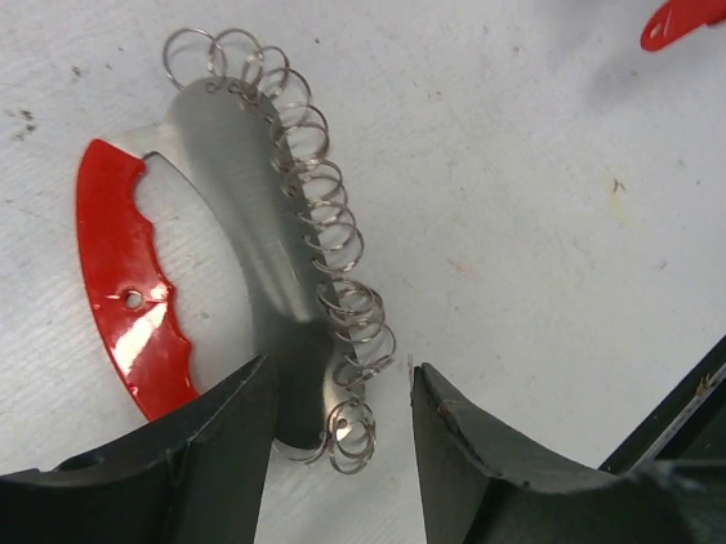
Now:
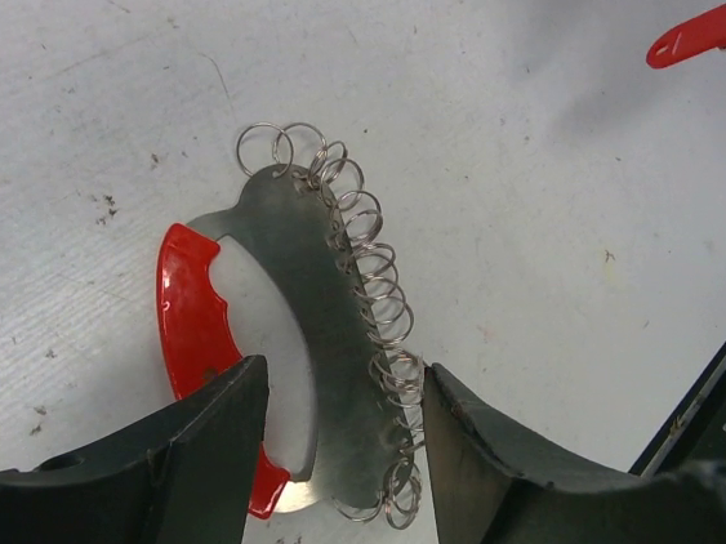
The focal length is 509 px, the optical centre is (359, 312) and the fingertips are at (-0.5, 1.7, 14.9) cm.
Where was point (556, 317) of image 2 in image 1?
[547, 253]
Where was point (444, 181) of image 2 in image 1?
[411, 97]
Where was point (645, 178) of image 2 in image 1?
[669, 96]
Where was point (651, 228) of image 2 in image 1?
[675, 154]
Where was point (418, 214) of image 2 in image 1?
[378, 134]
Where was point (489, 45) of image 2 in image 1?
out of view
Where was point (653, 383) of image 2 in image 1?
[671, 334]
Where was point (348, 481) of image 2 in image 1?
[288, 419]
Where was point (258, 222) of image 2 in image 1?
[190, 140]
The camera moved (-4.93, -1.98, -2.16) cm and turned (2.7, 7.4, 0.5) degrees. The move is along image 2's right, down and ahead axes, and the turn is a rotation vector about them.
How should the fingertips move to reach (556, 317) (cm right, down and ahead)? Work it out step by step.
In image 1: (547, 253)
Lens distortion: small
Corrected for the turn = (547, 253) rotated by (-2.7, -7.4, -0.5) degrees = (474, 278)
Disparity in x = 474 - 556 = -82 px
Pixels from centre = 474 - 359 = 115 px
Depth = (focal length * move right - pixels from centre * move ahead) / disparity = (509 * (-4.93) - 115 * (-2.16)) / (-82) = (-2509.37 - (-248.4)) / (-82) = -2260.97 / (-82) = 27.6 cm
Right of the camera = (x - centre x) * depth / focal length = (556 - 359) * 27.6 / 509 = 10.7 cm
Down from the camera = (y - centre y) * depth / focal length = (317 - 312) * 27.6 / 509 = 0.3 cm
Offset = (right, down, depth) - fingertips = (10.7, 0.3, 27.6) - (-0.5, 1.7, 14.9) = (11.2, -1.4, 12.7) cm
Between the fingers? no
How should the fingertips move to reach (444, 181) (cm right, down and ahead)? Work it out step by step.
In image 1: (411, 97)
Lens distortion: small
Corrected for the turn = (411, 97) rotated by (-2.7, -7.4, -0.5) degrees = (343, 126)
Disparity in x = 343 - 444 = -101 px
Pixels from centre = 343 - 359 = -16 px
Depth = (focal length * move right - pixels from centre * move ahead) / disparity = (509 * (-4.93) - (-16) * (-2.16)) / (-101) = (-2509.37 - 34.56) / (-101) = -2543.93 / (-101) = 25.2 cm
Right of the camera = (x - centre x) * depth / focal length = (444 - 359) * 25.2 / 509 = 4.2 cm
Down from the camera = (y - centre y) * depth / focal length = (181 - 312) * 25.2 / 509 = -6.5 cm
Offset = (right, down, depth) - fingertips = (4.2, -6.5, 25.2) - (-0.5, 1.7, 14.9) = (4.7, -8.2, 10.3) cm
Between the fingers? no
